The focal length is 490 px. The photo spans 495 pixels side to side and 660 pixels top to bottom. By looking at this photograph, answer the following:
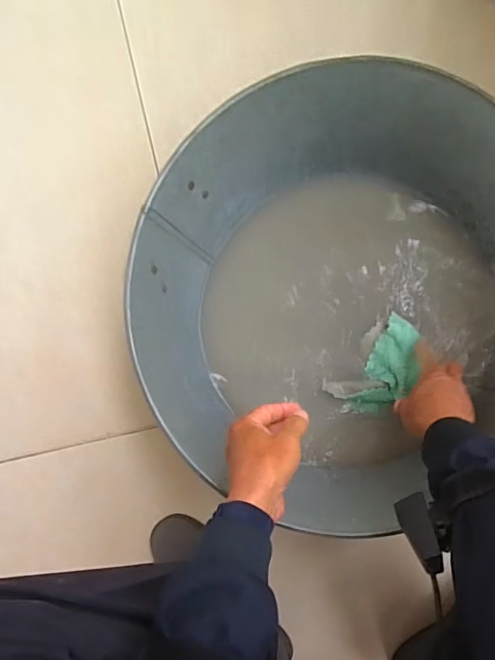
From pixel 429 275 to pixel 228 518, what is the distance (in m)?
0.417

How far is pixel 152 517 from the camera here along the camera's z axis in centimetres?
67.8

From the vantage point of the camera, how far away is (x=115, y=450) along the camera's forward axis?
0.676 meters

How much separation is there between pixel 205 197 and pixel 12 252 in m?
0.301

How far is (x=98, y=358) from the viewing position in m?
0.714

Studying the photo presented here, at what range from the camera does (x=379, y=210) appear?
0.634m

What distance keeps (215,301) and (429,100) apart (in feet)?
1.080

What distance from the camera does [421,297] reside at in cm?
62.3

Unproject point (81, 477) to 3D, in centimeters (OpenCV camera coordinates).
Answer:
(-22.6, 20.9, 67.5)

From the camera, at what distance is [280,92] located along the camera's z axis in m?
0.567

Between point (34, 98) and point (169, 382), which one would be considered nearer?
point (169, 382)

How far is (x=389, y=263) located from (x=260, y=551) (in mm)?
406

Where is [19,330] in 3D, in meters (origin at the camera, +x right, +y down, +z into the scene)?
(-0.306, 0.012, 0.723)

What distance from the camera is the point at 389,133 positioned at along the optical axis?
23.92 inches

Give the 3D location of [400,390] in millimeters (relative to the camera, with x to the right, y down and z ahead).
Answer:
(199, 82, 608)

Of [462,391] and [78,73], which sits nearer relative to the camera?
[462,391]

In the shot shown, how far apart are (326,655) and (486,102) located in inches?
27.16

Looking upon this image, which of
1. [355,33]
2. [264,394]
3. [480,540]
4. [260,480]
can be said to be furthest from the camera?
[355,33]

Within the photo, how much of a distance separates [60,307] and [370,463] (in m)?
0.471

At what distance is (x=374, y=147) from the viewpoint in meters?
0.632

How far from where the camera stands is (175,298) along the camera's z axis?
61.6 centimetres

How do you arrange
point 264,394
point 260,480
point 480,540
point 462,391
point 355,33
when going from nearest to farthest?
point 480,540 → point 260,480 → point 462,391 → point 264,394 → point 355,33
